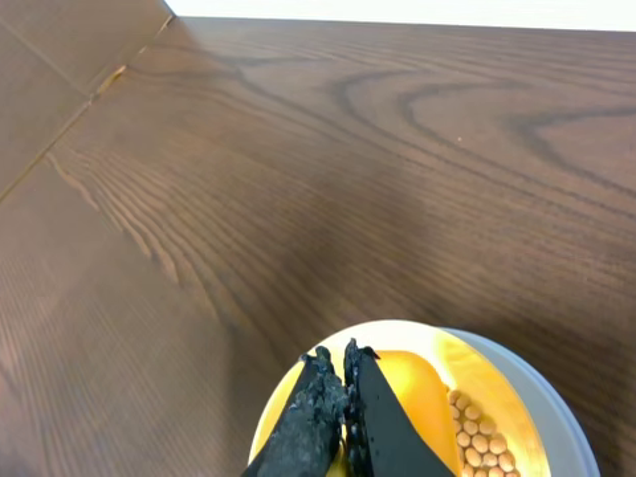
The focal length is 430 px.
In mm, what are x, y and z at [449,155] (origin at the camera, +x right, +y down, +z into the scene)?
(101, -64, 327)

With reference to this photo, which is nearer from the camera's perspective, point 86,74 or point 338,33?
point 338,33

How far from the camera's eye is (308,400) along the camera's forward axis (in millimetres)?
73

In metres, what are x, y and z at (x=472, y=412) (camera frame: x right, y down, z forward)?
(0.059, 0.066, 0.161)

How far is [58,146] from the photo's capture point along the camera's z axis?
2.349 feet

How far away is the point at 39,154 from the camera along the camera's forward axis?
72.9 cm

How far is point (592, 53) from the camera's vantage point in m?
0.313

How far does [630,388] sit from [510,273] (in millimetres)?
83

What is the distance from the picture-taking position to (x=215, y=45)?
0.638m

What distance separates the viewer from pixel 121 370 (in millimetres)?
377

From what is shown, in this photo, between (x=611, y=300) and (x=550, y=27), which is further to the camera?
(x=550, y=27)

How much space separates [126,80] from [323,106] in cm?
46.8

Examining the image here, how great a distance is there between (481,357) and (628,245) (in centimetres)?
14.1

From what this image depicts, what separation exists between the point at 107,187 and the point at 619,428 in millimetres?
574

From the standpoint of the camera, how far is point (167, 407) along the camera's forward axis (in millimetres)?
331

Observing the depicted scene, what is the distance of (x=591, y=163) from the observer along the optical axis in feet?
0.886

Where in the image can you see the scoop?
(419, 403)

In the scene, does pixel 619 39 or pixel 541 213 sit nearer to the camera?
pixel 541 213
